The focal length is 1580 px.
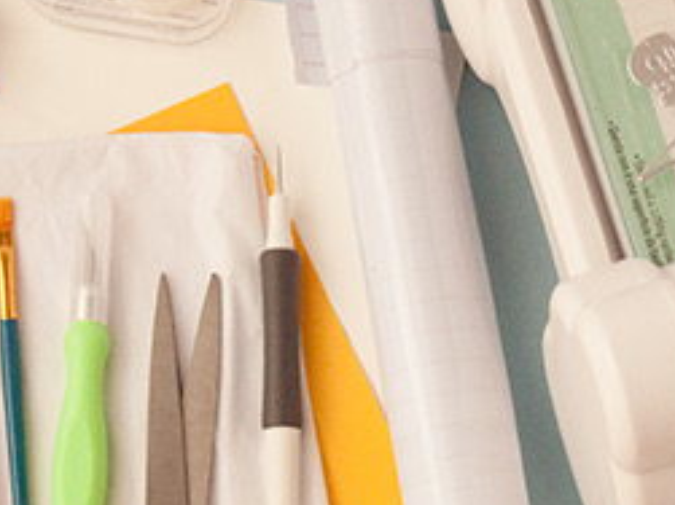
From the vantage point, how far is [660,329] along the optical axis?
531mm

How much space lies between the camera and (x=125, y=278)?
709 millimetres

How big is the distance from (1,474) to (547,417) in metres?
0.24

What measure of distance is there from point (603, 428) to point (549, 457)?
6.0 inches

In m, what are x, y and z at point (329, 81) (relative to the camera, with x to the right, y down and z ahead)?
(0.00, -0.08, 0.73)

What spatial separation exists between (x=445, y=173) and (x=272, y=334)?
104 mm

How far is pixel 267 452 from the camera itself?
67 centimetres

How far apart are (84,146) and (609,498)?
0.30m

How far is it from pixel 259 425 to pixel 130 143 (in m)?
0.15

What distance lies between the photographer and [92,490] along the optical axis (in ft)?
2.15

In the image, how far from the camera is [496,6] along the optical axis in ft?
2.15

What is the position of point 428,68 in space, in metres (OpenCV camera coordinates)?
(0.04, -0.08, 0.71)

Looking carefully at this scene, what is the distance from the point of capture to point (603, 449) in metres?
0.56

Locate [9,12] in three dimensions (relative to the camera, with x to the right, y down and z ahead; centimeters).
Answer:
(-15, -11, 76)

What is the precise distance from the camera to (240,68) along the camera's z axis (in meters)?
0.75

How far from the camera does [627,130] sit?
2.02 ft

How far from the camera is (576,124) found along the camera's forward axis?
635 mm

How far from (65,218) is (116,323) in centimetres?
6
